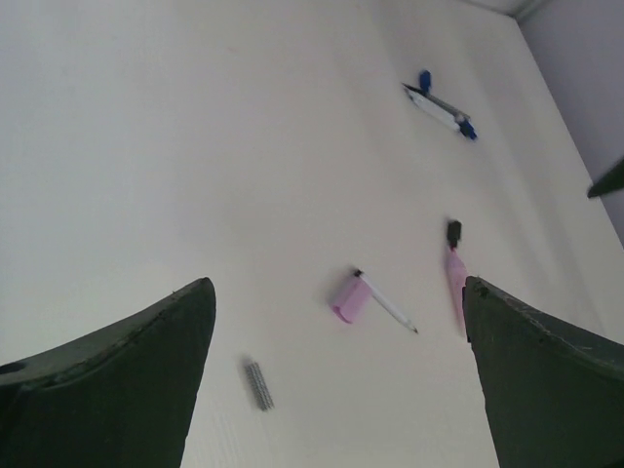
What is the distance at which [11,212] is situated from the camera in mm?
282

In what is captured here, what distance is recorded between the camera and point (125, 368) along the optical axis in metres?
0.090

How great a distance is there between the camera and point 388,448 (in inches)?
13.77

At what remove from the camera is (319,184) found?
0.414 meters

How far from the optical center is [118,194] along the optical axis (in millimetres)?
318

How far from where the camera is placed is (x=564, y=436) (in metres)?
0.078

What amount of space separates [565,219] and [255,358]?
555 mm

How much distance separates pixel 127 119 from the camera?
34.3 cm

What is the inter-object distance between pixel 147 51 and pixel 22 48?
89 millimetres

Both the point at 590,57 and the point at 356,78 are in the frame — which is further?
the point at 590,57

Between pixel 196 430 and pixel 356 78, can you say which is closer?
pixel 196 430

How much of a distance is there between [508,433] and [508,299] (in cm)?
3.5

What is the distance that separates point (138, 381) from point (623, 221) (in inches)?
35.42

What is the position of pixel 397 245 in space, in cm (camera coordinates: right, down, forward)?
(9.1, 1.2, 43.7)

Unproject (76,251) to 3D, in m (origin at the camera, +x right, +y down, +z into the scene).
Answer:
(-0.157, 0.011, 0.292)

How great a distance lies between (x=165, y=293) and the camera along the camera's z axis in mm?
309

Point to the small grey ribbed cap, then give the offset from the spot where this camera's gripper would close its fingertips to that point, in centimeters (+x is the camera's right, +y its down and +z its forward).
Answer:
(258, 383), offset (-4.9, 9.4, 16.7)

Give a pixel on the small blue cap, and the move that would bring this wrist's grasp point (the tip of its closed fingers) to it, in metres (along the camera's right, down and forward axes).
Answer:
(425,80), offset (0.145, -0.227, 0.410)

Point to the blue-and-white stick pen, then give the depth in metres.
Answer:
[436,109], 0.550 metres

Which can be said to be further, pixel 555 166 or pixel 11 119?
pixel 555 166
